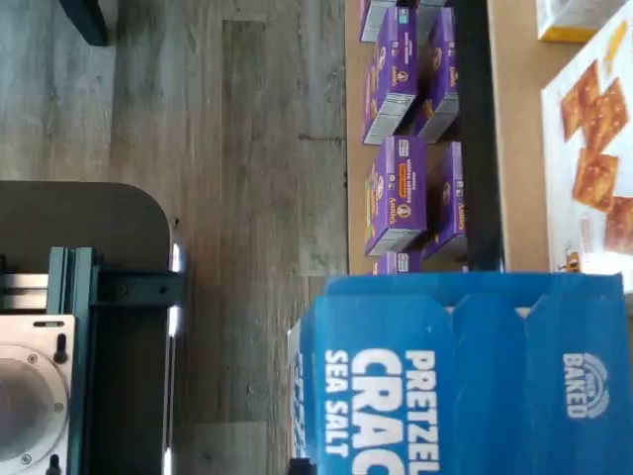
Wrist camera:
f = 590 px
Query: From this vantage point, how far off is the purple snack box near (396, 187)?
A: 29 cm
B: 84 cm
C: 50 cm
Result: B: 84 cm
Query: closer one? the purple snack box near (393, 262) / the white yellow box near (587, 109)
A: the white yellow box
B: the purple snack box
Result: A: the white yellow box
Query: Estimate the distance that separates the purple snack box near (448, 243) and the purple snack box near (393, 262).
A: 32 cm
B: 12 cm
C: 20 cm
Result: B: 12 cm
